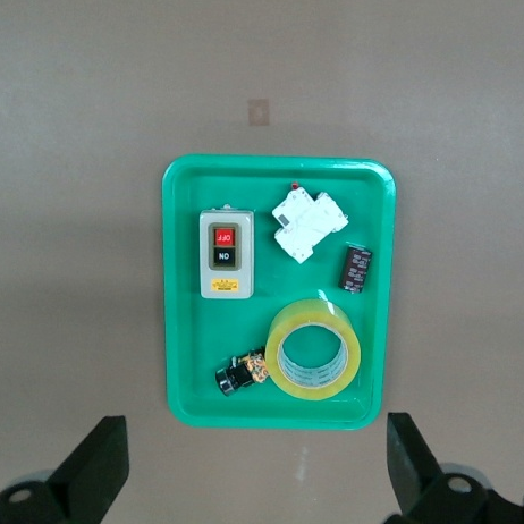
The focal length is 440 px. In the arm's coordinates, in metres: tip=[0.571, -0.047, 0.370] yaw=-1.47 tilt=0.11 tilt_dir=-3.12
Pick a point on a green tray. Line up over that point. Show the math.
Green tray: at (209, 331)
Where the gripper would land: (280, 247)
Offset right in the image ≈ -0.093 m
Offset up in the image ≈ -0.105 m
Image right, in the arm's axes = (cos(yaw), sin(yaw)) = (cos(-1.47), sin(-1.47)) = (0.101, -0.995)
Image up, in the arm's axes = (-sin(yaw), cos(yaw)) = (0.995, 0.101)
Move = offset right × image right + offset up × image up = -0.093 × (0.101, -0.995) + (-0.105) × (0.995, 0.101) = (-0.114, 0.082) m
Goal = tip + move = (0.571, -0.047) + (-0.114, 0.082) = (0.457, 0.035) m
Distance to move = √((-0.114)² + 0.082²) = 0.140 m
Lined up already (within 0.02 m)? 0.140 ≥ 0.02, so no
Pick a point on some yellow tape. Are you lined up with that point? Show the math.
Yellow tape: at (307, 382)
Where the gripper would land: (280, 247)
Offset right in the image ≈ 0.029 m
Offset up in the image ≈ -0.160 m
Image right, in the arm's axes = (cos(yaw), sin(yaw)) = (cos(-1.47), sin(-1.47)) = (0.101, -0.995)
Image up, in the arm's axes = (-sin(yaw), cos(yaw)) = (0.995, 0.101)
Move = offset right × image right + offset up × image up = 0.029 × (0.101, -0.995) + (-0.160) × (0.995, 0.101) = (-0.156, -0.045) m
Goal = tip + move = (0.571, -0.047) + (-0.156, -0.045) = (0.415, -0.092) m
Distance to move = √((-0.156)² + (-0.045)²) = 0.162 m
Lined up (within 0.02 m)? 0.162 ≥ 0.02, so no
